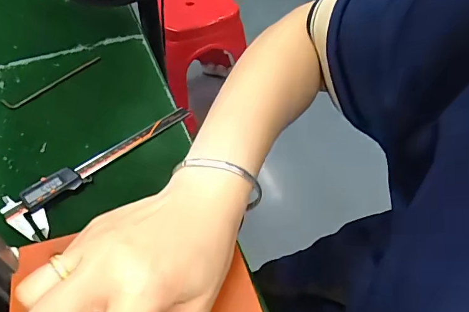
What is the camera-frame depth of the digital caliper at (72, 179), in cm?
44.2
